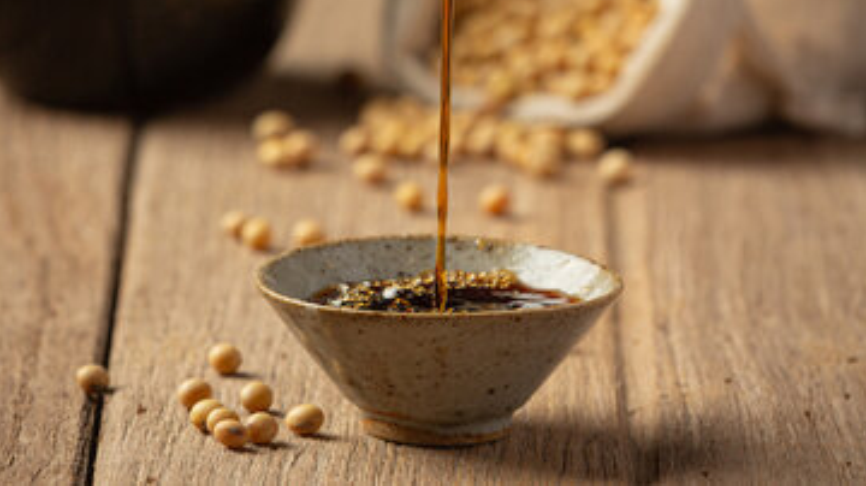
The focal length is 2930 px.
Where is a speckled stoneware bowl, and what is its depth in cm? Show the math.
Position in the image: (436, 347)
Opposite edges: (282, 318), (576, 338)
Size in pixels = √((576 - 282)² + (338 - 318)²) = 295 px
Actual size ≈ 6.3 cm
Distance from the camera = focal length × actual size / size in pixels = 2930 × 6.3 / 295 = 62.6 cm
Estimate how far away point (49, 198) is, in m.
0.799
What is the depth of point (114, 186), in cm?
80.8
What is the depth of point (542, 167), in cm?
81.8
